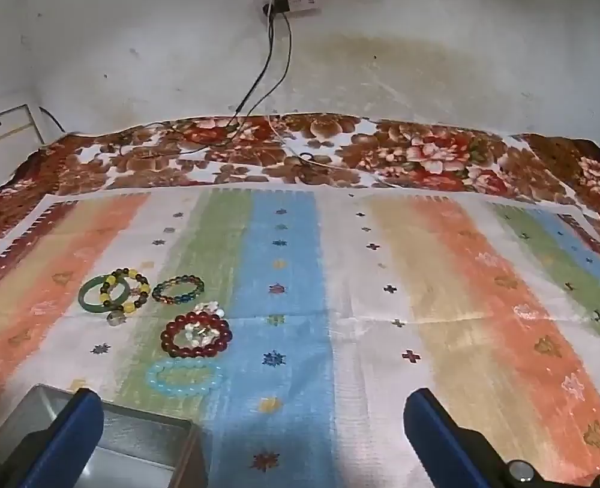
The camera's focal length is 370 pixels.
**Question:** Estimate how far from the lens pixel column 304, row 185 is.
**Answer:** ~792 millimetres.

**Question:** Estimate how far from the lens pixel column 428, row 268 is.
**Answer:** ~513 millimetres.

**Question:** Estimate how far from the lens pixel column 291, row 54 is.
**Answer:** ~1023 millimetres.

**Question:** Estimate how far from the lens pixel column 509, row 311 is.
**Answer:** ~426 millimetres.

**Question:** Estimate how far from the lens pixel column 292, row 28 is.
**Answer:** ~982 millimetres.

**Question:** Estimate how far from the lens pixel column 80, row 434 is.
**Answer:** ~78 millimetres.

